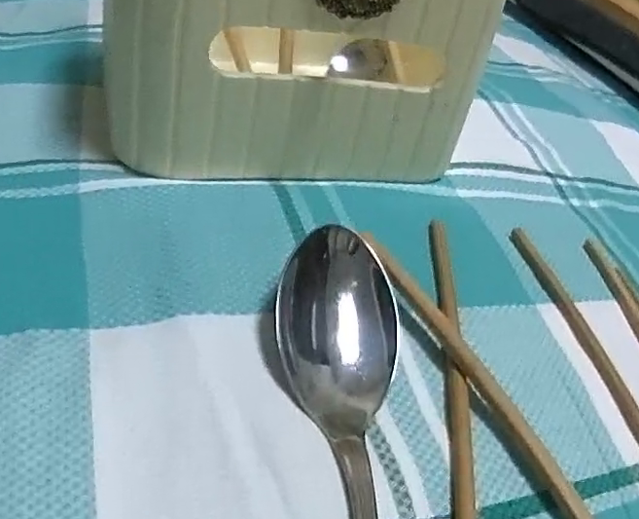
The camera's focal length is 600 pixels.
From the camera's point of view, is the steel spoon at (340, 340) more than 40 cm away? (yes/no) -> No.
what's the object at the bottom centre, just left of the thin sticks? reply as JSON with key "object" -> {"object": "spoon"}
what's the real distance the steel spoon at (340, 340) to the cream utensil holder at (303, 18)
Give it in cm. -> distance from the steel spoon at (340, 340) to the cream utensil holder at (303, 18) is roughly 11.4 cm
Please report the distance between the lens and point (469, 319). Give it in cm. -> Point (469, 319) is at a depth of 21.0 cm.
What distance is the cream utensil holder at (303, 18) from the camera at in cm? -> The cream utensil holder at (303, 18) is at a depth of 20.2 cm.
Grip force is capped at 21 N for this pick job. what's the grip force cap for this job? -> The grip force cap is 21 N.
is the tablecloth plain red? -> No, it isn't.
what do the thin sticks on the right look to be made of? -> Wood or bamboo
